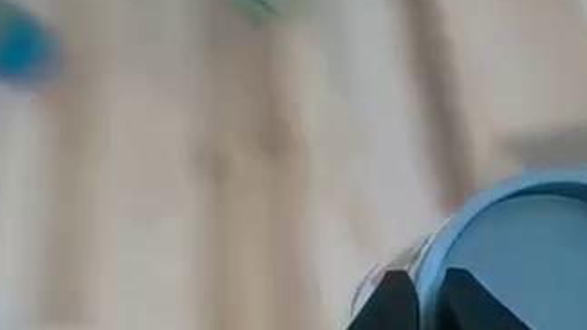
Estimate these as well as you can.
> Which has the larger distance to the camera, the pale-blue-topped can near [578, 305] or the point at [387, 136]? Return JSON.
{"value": "point at [387, 136]"}
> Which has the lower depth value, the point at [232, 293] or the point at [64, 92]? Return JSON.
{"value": "point at [232, 293]"}
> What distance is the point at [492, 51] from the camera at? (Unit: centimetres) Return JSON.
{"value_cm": 42.4}
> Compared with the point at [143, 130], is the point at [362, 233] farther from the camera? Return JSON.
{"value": false}
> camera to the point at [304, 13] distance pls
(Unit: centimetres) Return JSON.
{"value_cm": 53.4}
